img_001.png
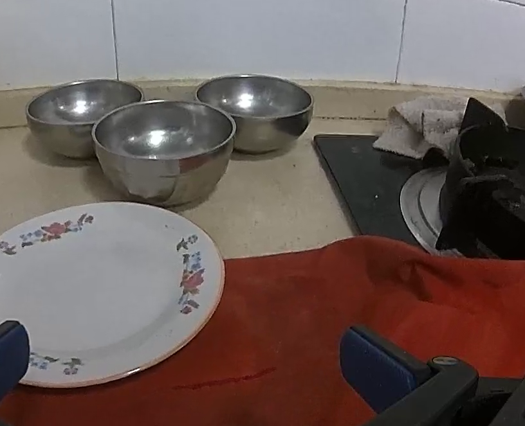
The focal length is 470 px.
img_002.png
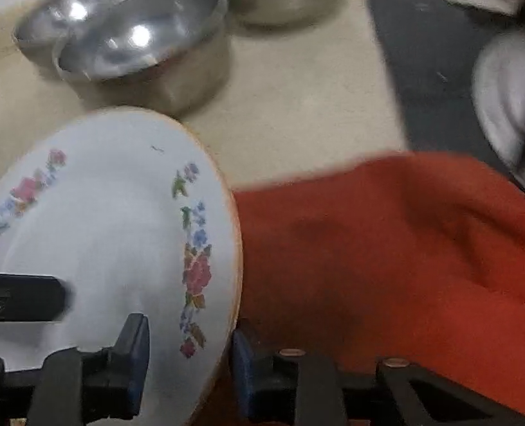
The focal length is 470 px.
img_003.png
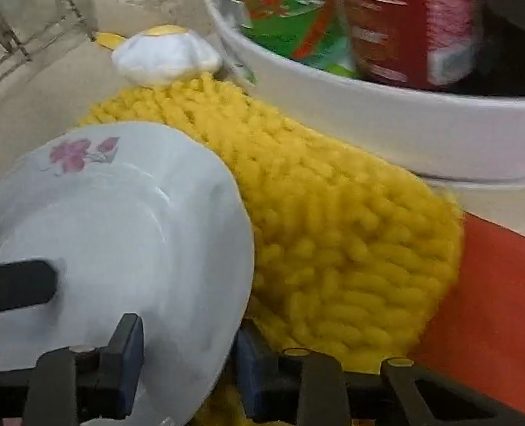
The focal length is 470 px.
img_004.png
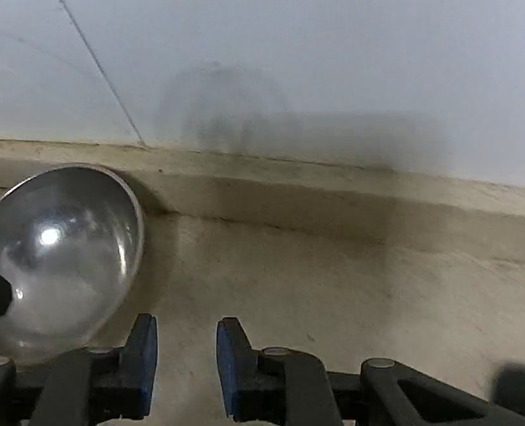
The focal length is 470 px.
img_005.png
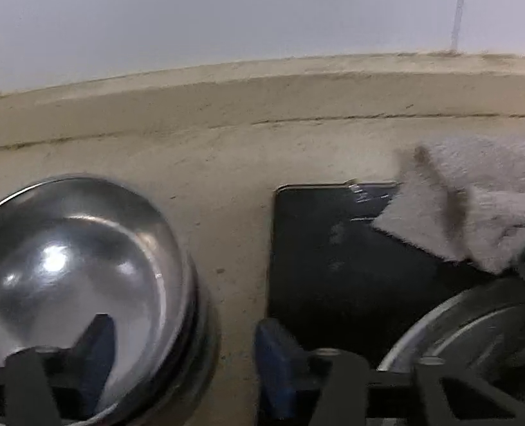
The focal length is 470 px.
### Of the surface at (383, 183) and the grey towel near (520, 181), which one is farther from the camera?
Out of the grey towel near (520, 181) and the surface at (383, 183), the one further from the camera is the surface at (383, 183).

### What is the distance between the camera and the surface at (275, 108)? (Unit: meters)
The surface at (275, 108) sits 0.317 meters from the camera.

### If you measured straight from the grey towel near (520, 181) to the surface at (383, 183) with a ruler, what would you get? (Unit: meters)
The actual distance between the grey towel near (520, 181) and the surface at (383, 183) is close to 0.090 meters.

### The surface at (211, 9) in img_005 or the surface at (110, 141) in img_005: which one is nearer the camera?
The surface at (211, 9) in img_005 and the surface at (110, 141) in img_005 differ in depth, and the closer of them is the surface at (211, 9) in img_005.

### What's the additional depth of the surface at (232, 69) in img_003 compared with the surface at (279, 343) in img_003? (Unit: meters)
Relative to the surface at (279, 343) in img_003, the surface at (232, 69) in img_003 is further back by 0.094 meters.

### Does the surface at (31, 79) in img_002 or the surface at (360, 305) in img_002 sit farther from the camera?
Of the surface at (31, 79) in img_002 and the surface at (360, 305) in img_002, the camera is farther from the surface at (31, 79) in img_002.

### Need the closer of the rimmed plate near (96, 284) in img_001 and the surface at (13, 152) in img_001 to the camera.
Of the rimmed plate near (96, 284) in img_001 and the surface at (13, 152) in img_001, the shallower in depth is the rimmed plate near (96, 284) in img_001.

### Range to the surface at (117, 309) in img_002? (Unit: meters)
From where the picture was taken, the surface at (117, 309) in img_002 is about 0.156 meters away.

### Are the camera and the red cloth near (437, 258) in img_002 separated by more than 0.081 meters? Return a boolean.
True

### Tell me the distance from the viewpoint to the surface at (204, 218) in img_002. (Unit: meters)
In camera coordinates, the surface at (204, 218) in img_002 has a depth of 0.144 meters.

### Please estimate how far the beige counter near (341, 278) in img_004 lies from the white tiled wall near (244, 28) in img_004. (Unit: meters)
As the crow flies, the beige counter near (341, 278) in img_004 to the white tiled wall near (244, 28) in img_004 is 0.135 meters.

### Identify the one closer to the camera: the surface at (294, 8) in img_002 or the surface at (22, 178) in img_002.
The surface at (294, 8) in img_002 and the surface at (22, 178) in img_002 differ in depth, and the closer of them is the surface at (22, 178) in img_002.

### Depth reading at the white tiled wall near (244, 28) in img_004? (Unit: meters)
From the look of it, the white tiled wall near (244, 28) in img_004 is 0.179 meters from the camera.

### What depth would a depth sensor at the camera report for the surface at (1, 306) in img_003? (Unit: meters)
The estimated depth of the surface at (1, 306) in img_003 from the camera is 0.148 meters.

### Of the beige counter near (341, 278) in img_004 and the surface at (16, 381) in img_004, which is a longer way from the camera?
Measured from the camera, the farther of the beige counter near (341, 278) in img_004 and the surface at (16, 381) in img_004 is the beige counter near (341, 278) in img_004.

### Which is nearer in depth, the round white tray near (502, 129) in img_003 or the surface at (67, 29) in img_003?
Comparing how far the round white tray near (502, 129) in img_003 and the surface at (67, 29) in img_003 are from the camera, the nearer is the round white tray near (502, 129) in img_003.

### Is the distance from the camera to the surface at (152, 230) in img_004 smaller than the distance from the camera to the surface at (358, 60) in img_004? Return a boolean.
False

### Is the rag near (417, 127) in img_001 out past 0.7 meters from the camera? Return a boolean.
False

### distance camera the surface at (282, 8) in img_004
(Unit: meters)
The distance from the camera to the surface at (282, 8) in img_004 is 0.166 meters.

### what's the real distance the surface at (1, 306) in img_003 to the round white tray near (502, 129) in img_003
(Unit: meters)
Going straight from the surface at (1, 306) in img_003 to the round white tray near (502, 129) in img_003 covers 0.198 meters.

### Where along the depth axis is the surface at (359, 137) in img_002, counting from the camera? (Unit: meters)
The surface at (359, 137) in img_002 sits 0.259 meters from the camera.

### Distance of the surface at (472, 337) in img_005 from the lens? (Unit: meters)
The camera depth at the surface at (472, 337) in img_005 is 0.223 meters.

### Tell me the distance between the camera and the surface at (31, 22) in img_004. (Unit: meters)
The camera sees the surface at (31, 22) in img_004 at a depth of 0.200 meters.

